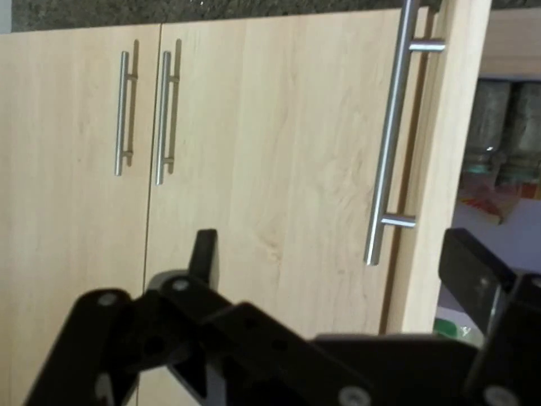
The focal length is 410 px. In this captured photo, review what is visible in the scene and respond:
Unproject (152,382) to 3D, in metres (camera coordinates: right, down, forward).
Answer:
(-0.207, 0.313, 0.716)

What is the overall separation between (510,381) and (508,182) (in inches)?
25.32

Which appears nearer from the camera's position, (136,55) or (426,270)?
(426,270)

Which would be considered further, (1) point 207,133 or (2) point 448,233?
(1) point 207,133

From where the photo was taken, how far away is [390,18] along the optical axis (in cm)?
48.9

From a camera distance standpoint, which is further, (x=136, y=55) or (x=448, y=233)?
(x=136, y=55)

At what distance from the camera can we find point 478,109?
1.650 feet

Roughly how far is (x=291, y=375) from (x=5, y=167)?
3.238ft

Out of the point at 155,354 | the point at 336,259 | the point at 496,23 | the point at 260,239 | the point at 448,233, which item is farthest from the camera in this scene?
the point at 260,239

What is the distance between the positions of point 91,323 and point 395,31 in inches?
19.26

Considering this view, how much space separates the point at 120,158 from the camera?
27.23 inches

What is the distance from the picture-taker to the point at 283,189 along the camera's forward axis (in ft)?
1.85

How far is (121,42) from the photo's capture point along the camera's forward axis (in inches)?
27.08

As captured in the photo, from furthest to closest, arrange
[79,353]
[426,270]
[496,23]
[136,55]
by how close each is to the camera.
[136,55]
[496,23]
[426,270]
[79,353]

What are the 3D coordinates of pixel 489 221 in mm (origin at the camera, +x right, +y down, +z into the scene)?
(366, 32, 707)

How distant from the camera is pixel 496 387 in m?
0.07

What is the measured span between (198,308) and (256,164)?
0.48 m

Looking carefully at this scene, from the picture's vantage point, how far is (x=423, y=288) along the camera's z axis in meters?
0.28

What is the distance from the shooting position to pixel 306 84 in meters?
0.54

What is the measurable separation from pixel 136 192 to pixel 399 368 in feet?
2.17

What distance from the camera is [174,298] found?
0.11 m

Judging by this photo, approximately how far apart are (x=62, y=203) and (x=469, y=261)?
80.0 centimetres

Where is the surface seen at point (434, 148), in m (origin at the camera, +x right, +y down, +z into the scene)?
(0.106, -0.035, 0.273)
